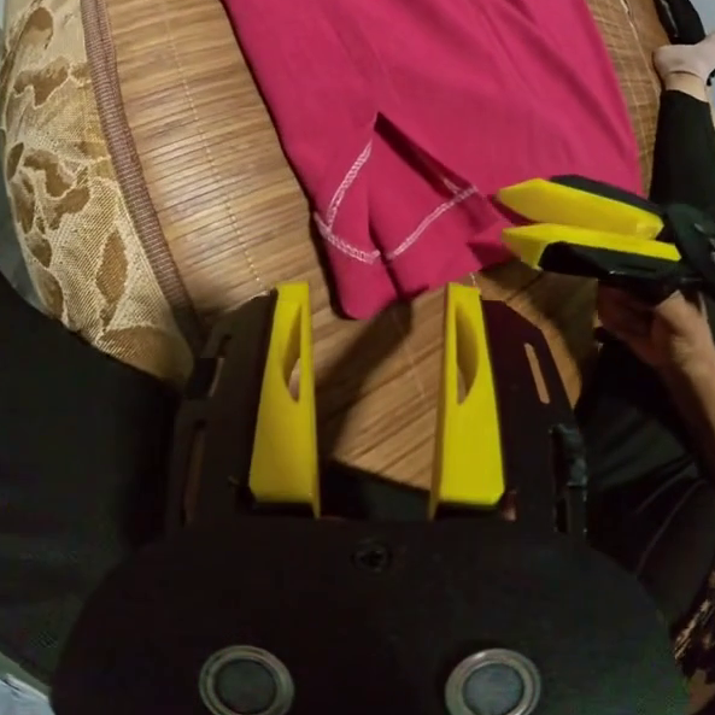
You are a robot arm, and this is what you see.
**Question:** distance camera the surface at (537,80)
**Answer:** 0.255 meters

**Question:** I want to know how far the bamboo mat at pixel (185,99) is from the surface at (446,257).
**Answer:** 0.228 meters

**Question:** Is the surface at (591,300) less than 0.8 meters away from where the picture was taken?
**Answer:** Yep

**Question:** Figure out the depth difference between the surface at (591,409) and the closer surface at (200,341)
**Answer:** 0.216 meters

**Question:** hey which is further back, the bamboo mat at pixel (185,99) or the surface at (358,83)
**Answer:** The surface at (358,83)

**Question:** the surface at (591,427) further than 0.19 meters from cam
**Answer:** Yep

